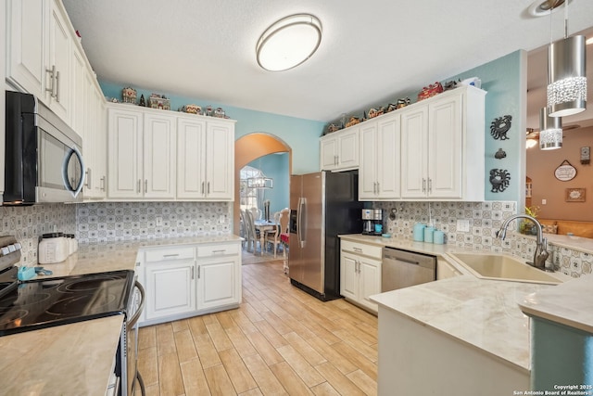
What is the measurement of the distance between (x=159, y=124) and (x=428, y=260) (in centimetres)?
311

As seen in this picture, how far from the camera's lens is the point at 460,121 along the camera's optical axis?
2441 millimetres

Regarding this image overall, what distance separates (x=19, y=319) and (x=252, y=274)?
375cm

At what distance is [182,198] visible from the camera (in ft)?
10.2

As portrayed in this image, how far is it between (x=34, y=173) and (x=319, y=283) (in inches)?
122

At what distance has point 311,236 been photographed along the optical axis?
3648 mm

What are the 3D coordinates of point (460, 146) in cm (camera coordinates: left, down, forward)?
(-150, -47, 245)

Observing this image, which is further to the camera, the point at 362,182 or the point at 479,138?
the point at 362,182

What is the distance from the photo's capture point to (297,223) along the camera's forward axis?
3906mm

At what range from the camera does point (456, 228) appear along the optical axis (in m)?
2.79

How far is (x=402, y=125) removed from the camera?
2.96m

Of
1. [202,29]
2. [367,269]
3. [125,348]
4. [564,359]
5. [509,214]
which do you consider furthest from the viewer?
[367,269]

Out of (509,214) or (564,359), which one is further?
(509,214)

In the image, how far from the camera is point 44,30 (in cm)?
114

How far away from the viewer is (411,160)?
2.87 m

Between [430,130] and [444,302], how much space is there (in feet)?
6.59

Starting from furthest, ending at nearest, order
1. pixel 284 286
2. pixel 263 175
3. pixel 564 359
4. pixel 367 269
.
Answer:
pixel 263 175 → pixel 284 286 → pixel 367 269 → pixel 564 359

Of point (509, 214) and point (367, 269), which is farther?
point (367, 269)

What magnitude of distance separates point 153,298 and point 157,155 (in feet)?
5.01

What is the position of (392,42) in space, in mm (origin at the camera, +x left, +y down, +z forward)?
(-781, -1267, 2180)

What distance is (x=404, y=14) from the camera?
6.08 ft

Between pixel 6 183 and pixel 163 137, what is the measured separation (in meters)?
2.39

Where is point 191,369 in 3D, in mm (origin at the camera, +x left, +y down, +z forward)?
(817, 1332, 2080)
